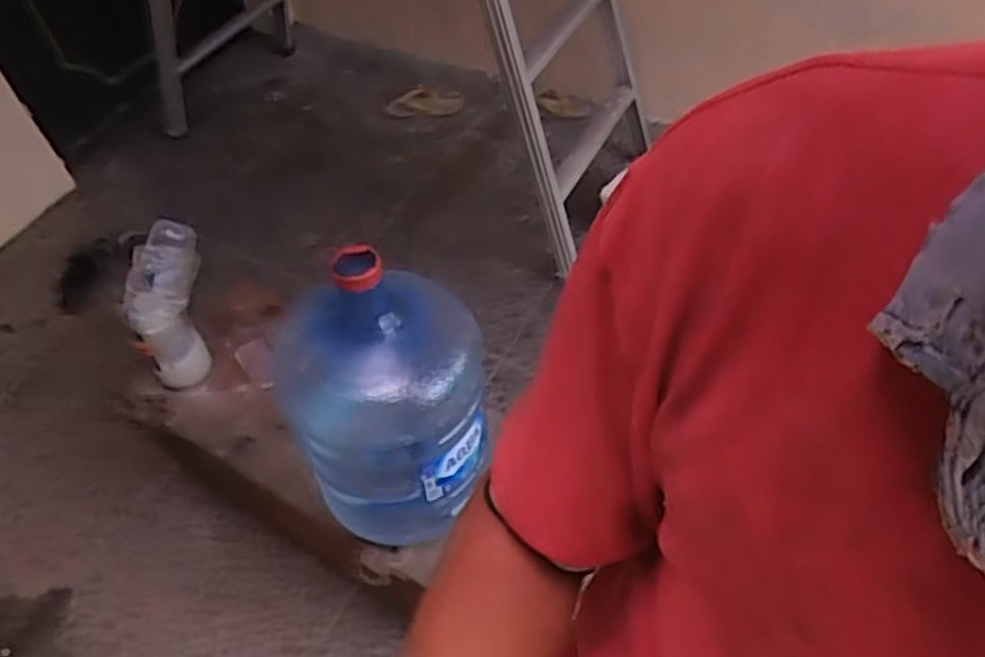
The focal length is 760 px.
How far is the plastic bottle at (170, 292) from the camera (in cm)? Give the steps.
Edges: (155, 221), (174, 389)
Physical size: about 27.6 cm
Size in pixels = sqrt((174 - 155)^2 + (389 - 221)^2) = 169 px
Depth = focal length * physical size / size in pixels = 760 * 27.6 / 169 = 124.1 cm
